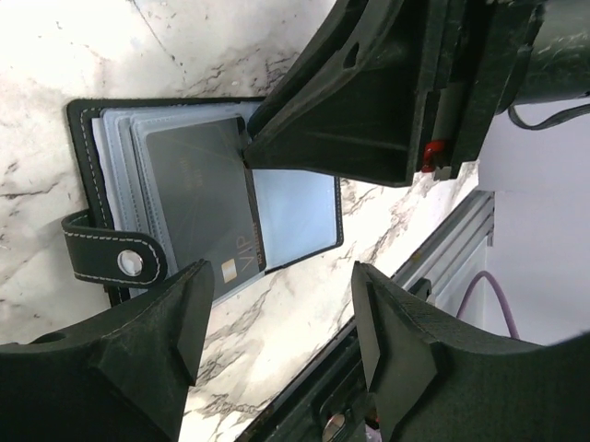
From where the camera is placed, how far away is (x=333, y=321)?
0.961ft

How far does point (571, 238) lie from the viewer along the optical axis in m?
0.477

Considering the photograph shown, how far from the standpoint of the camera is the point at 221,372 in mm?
215

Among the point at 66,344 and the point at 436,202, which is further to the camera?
the point at 436,202

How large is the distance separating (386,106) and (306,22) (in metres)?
0.109

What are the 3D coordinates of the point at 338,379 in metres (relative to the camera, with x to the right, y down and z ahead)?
(0.034, 0.130, 0.303)

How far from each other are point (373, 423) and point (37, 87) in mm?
392

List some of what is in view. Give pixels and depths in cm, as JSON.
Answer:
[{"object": "dark card", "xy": [198, 193], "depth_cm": 16.6}, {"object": "black card holder", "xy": [297, 215], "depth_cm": 22.5}]

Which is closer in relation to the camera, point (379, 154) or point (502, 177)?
point (379, 154)

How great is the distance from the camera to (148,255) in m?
0.124

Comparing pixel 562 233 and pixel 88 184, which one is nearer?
pixel 88 184

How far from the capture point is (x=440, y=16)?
9.9cm

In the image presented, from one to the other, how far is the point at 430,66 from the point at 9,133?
144mm

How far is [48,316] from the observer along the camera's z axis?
0.143 meters

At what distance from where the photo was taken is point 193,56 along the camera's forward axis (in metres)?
0.168

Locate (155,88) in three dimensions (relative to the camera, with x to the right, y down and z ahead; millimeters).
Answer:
(-63, -60, 158)

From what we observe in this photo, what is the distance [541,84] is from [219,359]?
0.668 ft

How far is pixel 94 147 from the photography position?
14.0cm
